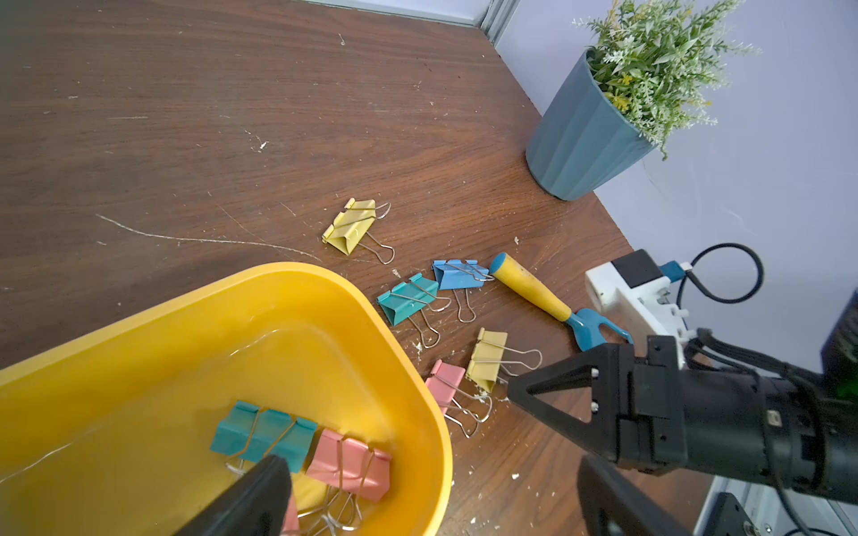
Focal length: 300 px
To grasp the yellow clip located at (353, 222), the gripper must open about 1.1 in.
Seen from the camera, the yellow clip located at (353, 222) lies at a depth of 10.2 in.
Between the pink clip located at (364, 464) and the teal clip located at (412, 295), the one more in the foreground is the pink clip.
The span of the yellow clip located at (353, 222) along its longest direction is 2.1 in.
